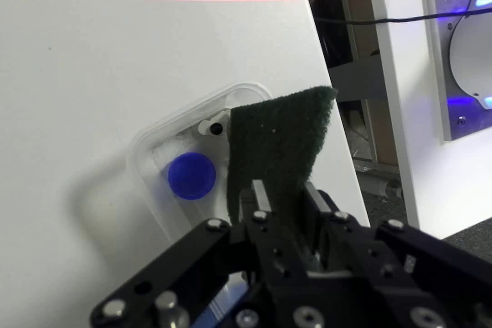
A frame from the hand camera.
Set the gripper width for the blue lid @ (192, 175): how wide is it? 1.6 inches.
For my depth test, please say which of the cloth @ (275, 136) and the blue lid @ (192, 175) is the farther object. The blue lid.
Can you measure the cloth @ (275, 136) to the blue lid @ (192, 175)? 4.5 inches.
